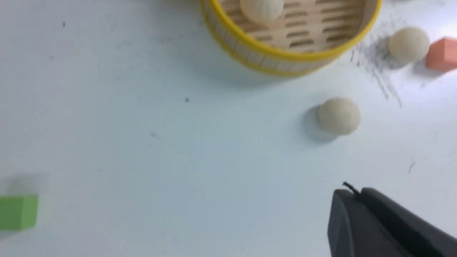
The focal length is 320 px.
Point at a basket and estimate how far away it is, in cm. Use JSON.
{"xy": [267, 49], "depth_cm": 36.5}
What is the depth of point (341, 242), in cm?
10.2
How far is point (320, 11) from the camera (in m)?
0.426
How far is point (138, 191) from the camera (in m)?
0.388
